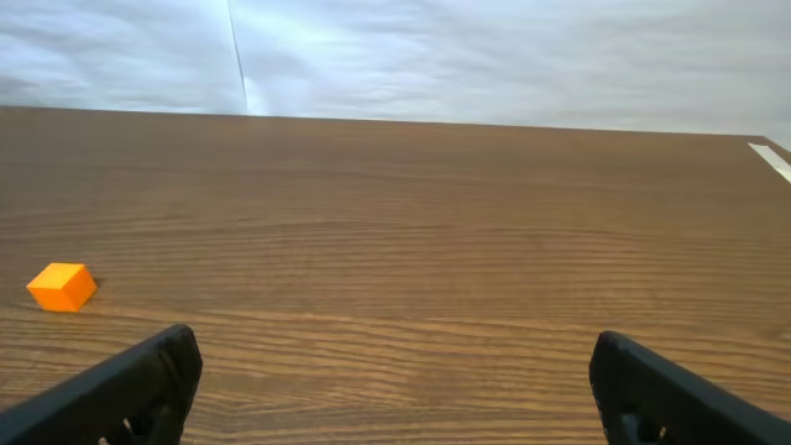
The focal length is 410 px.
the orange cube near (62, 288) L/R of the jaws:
left
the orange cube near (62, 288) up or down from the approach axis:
down
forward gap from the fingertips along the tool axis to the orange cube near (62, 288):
16.4 centimetres
